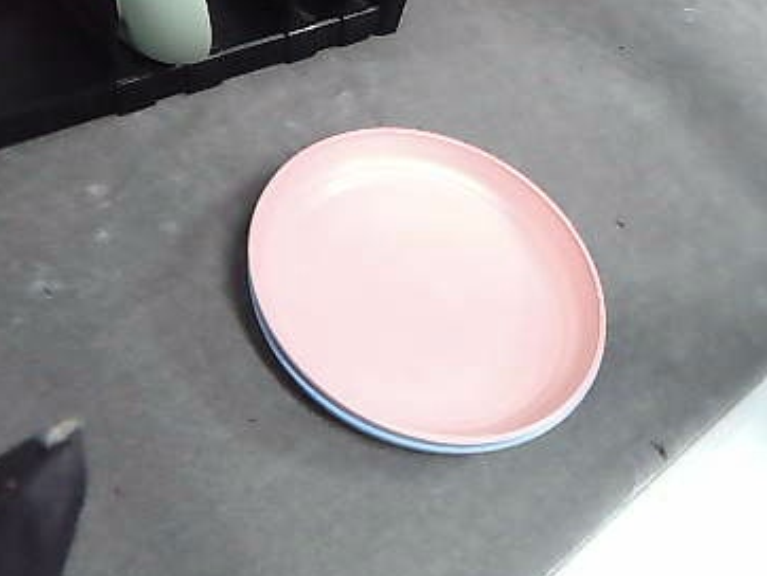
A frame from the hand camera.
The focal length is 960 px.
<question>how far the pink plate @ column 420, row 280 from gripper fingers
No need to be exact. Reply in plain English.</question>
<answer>The pink plate sits 422 millimeters from the gripper's fingertips.</answer>
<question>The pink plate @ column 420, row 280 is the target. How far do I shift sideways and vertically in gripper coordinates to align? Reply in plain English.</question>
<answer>The alignment correction needed for the pink plate @ column 420, row 280 in the tool frame is 16 millimeters left and 155 millimeters down.</answer>
